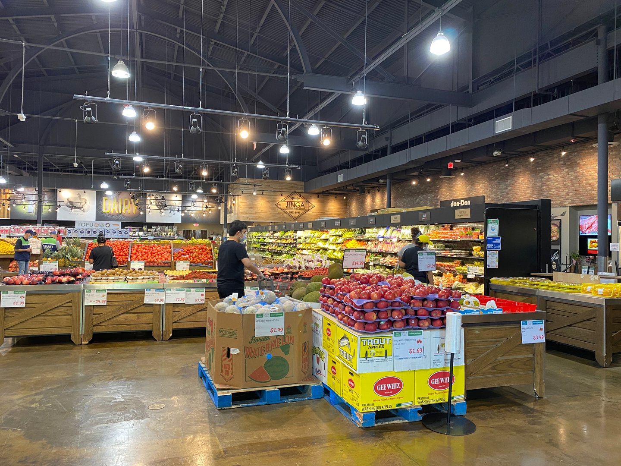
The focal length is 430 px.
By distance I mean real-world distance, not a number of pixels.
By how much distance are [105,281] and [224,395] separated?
3466mm

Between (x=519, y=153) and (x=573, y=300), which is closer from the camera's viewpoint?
(x=573, y=300)

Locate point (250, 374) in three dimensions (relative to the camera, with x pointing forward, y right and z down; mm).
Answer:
(3746, -530, 1248)

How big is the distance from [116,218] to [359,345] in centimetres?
2412

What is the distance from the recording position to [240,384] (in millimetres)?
3701

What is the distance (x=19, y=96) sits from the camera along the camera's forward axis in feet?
58.3

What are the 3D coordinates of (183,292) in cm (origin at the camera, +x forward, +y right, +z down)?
(627, -188, 88)

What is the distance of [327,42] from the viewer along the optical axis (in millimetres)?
12141

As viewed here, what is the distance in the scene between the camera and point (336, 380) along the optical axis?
3697 mm

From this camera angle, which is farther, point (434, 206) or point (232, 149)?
point (232, 149)

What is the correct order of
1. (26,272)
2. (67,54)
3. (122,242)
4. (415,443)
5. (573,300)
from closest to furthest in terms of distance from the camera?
(415,443), (573,300), (26,272), (122,242), (67,54)

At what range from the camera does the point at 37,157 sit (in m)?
21.9

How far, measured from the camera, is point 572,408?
3787mm

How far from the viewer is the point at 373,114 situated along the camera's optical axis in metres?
15.9

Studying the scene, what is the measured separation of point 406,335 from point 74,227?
79.1 feet

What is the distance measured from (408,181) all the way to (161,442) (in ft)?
50.8

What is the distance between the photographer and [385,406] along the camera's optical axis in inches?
131

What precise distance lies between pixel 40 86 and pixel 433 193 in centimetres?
1730

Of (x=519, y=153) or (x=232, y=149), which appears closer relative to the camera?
(x=519, y=153)

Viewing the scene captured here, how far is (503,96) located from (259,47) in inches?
288

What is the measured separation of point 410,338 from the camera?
3434 mm

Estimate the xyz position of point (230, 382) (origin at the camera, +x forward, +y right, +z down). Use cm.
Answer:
(371, -69, 131)

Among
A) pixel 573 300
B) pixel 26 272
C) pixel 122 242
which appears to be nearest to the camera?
pixel 573 300
